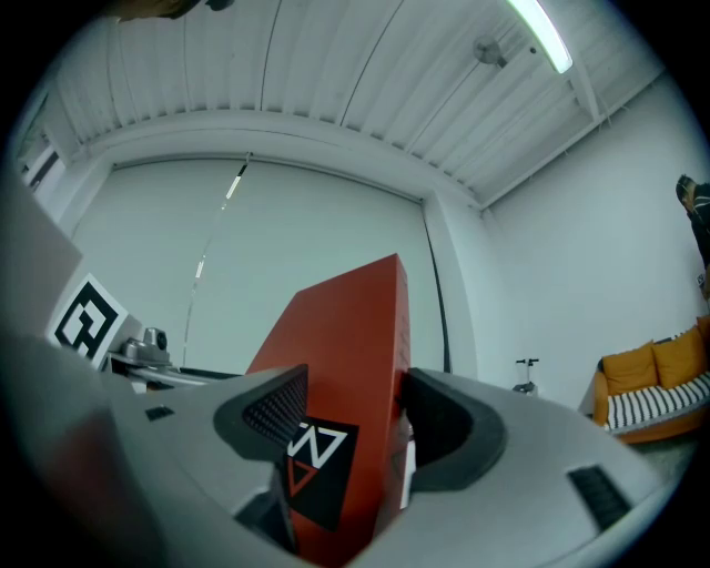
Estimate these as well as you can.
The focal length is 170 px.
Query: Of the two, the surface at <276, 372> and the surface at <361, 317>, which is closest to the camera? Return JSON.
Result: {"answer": "surface at <276, 372>"}
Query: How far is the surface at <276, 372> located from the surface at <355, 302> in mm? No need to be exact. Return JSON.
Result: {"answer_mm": 71}
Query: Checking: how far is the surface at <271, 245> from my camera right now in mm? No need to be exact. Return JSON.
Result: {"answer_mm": 911}
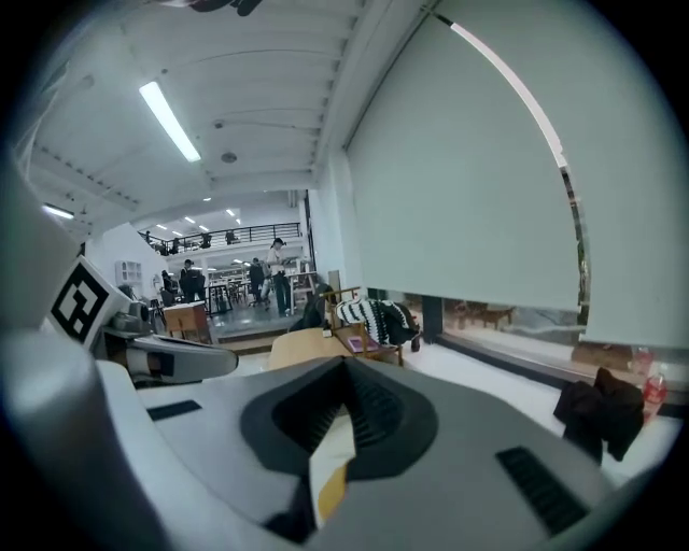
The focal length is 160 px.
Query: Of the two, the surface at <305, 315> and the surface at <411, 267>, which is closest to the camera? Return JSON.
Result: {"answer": "surface at <411, 267>"}
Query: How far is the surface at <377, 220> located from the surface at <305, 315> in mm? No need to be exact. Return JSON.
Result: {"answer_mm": 1220}
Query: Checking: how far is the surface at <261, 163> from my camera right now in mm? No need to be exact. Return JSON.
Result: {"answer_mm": 2101}
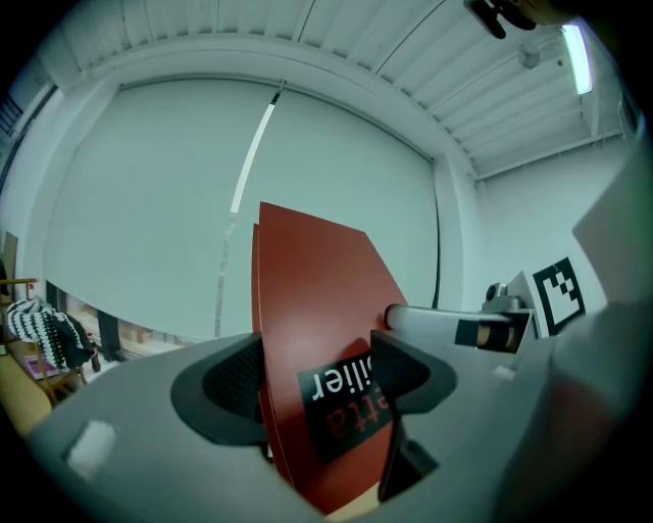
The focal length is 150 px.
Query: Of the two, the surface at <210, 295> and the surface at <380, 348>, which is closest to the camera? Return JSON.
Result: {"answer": "surface at <380, 348>"}
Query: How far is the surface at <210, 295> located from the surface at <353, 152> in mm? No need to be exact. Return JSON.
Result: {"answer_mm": 1256}
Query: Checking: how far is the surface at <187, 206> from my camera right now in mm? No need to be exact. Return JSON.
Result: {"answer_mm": 601}
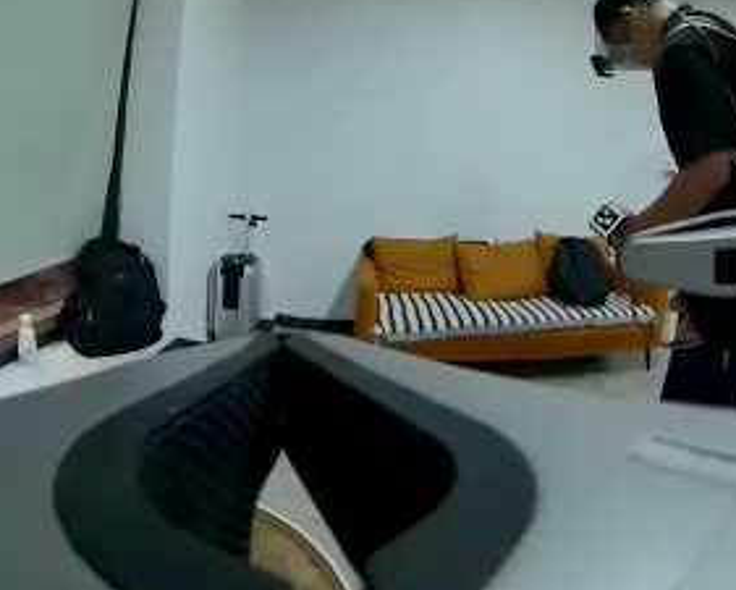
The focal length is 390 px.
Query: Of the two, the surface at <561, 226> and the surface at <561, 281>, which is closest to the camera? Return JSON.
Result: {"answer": "surface at <561, 281>"}
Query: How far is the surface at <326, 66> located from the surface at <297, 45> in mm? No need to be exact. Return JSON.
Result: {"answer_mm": 246}
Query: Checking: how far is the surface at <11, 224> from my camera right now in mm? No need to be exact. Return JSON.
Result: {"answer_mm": 856}
